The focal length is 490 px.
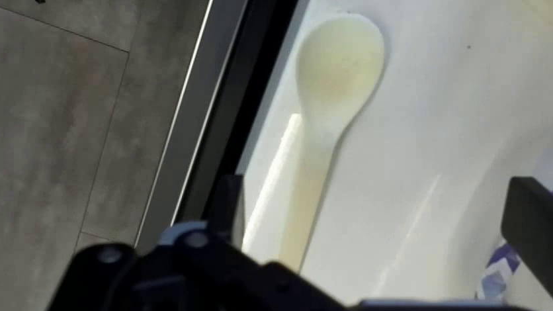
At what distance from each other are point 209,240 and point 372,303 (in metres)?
0.041

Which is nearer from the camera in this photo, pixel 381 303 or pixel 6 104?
pixel 381 303

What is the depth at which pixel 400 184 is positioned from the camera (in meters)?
0.232

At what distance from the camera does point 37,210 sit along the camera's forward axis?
3.939 ft

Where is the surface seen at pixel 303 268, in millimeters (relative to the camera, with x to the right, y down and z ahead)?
(14, 57, 247)

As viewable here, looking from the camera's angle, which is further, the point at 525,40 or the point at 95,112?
the point at 95,112

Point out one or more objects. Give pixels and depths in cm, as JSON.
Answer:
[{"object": "cream spoon", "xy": [341, 71], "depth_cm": 21.0}]

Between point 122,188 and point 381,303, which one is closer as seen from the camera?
point 381,303

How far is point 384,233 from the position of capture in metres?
0.241

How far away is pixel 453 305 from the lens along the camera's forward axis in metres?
0.098

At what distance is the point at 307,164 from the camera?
0.746ft

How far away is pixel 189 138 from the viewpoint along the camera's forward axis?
0.950ft

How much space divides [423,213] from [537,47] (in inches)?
3.58

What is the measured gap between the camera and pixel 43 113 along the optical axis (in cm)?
111.0

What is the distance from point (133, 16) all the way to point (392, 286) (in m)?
0.938

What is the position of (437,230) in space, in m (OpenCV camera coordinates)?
(0.080, 0.037, 0.240)

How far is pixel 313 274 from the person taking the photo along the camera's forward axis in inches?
9.77
